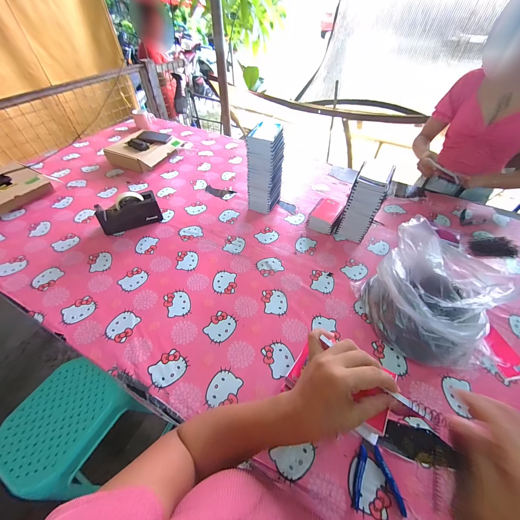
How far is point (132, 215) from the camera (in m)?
0.77
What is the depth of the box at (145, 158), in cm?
111.6
